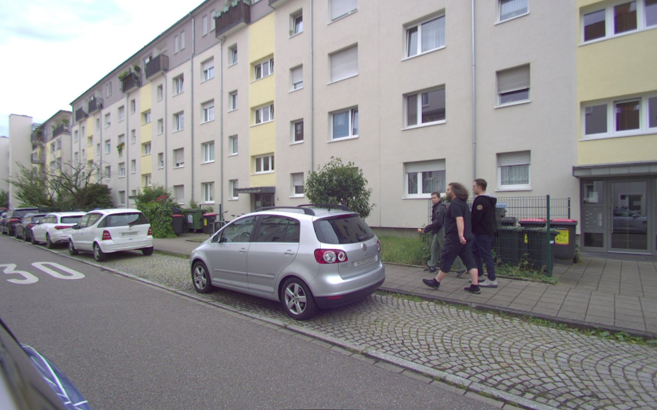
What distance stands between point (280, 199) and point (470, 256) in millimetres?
13729

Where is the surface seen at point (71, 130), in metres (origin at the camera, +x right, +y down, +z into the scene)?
(-37.37, -10.63, 50.53)

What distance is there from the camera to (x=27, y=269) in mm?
9064

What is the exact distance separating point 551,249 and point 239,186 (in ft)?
56.9

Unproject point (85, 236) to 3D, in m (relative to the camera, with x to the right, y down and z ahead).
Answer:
(-7.73, 1.03, 11.10)

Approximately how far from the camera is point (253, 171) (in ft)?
66.8

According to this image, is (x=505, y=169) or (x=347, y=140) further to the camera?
(x=347, y=140)

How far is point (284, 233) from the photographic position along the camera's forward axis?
4.98 meters

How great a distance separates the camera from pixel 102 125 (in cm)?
3743

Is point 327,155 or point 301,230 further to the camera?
point 327,155

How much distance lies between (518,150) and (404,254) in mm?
5780

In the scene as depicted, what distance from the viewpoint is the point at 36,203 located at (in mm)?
47348

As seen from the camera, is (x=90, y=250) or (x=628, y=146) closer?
(x=628, y=146)

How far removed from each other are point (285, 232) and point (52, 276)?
6.84 meters

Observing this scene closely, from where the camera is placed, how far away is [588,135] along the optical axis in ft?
33.1

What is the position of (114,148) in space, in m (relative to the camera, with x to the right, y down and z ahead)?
(-21.46, -5.50, 35.04)

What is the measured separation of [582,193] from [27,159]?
2836 inches

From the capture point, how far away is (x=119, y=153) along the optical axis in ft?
111

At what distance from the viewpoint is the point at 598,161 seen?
31.8ft

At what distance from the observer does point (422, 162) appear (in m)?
13.3

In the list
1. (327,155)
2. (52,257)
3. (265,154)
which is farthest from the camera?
(265,154)

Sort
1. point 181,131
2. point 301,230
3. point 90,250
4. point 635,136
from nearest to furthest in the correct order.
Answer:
point 301,230 < point 635,136 < point 90,250 < point 181,131

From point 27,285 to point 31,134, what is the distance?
215ft
